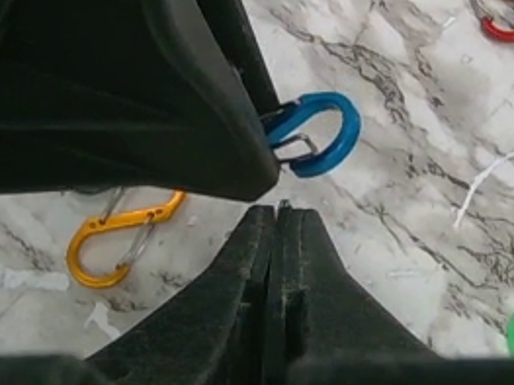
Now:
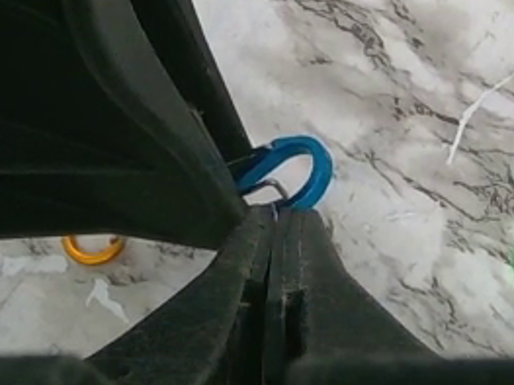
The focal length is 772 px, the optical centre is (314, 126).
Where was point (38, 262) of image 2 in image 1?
[39, 278]
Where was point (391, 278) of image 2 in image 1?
hidden
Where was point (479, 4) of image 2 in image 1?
[501, 71]
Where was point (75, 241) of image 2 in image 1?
[79, 260]
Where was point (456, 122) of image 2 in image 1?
[466, 186]
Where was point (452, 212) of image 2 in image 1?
[453, 275]
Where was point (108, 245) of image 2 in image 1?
[113, 269]
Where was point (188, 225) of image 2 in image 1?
moved
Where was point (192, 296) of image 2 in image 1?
on the gripper
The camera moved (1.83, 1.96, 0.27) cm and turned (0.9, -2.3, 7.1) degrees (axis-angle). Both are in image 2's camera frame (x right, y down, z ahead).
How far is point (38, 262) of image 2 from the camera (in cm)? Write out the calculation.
Match in image 1: (39, 278)
Lens distortion: small
Without the rotation = (39, 278) rotated by (-0.9, 2.3, -7.1) degrees = (94, 319)
Parallax in y = 319 - 262 = 57 px
Pixels from centre = 319 - 126 = 193 px
Depth = (focal length * move down - pixels from centre * move ahead) / parallax = (772 * 1.96 - 193 * 0.27) / 57 = (1513.12 - 52.11) / 57 = 1461.01 / 57 = 25.6 cm
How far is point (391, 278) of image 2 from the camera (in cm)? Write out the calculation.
Match in image 1: hidden, so can't triangulate
Depth by eye ~ 25.2 cm
